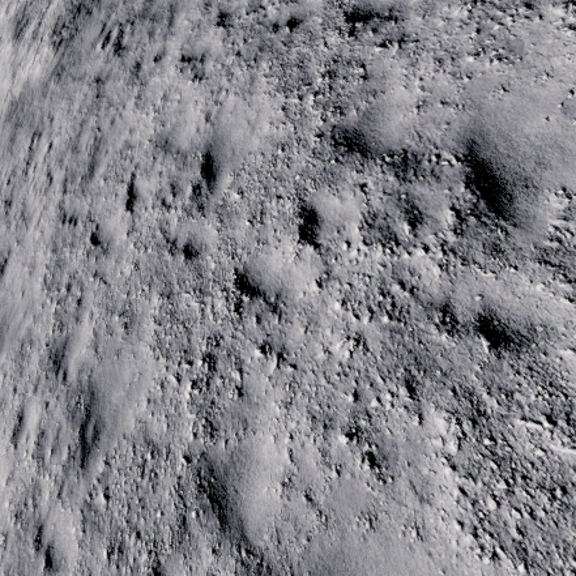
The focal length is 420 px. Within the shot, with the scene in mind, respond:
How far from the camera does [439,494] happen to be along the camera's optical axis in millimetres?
3276

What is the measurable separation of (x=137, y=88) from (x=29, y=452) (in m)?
7.43

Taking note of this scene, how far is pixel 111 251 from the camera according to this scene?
7.20 metres

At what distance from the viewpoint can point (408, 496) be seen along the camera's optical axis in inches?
134

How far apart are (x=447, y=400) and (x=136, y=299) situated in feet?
15.1

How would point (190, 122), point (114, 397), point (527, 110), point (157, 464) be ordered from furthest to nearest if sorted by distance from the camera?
1. point (190, 122)
2. point (114, 397)
3. point (157, 464)
4. point (527, 110)

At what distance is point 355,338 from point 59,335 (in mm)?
5547

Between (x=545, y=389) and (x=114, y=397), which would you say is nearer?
(x=545, y=389)

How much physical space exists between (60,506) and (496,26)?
7774mm

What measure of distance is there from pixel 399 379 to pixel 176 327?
10.1 feet

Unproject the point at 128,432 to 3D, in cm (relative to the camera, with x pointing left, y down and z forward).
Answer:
(199, 178, 542)

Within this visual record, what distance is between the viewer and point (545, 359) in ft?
10.3

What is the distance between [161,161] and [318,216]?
3899 millimetres

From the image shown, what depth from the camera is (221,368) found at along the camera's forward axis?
489 centimetres

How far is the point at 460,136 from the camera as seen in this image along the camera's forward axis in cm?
410

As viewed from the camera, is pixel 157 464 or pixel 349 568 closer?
pixel 349 568

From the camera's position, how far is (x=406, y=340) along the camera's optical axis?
12.4ft

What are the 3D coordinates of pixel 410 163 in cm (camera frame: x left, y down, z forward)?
(-131, -133, 433)

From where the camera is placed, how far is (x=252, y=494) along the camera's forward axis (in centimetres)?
416

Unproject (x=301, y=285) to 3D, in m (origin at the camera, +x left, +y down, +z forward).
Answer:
(-0.15, -0.05, 4.63)

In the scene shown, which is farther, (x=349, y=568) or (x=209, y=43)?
(x=209, y=43)

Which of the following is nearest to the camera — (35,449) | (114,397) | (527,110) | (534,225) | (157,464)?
(534,225)

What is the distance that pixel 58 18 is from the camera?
53.5ft
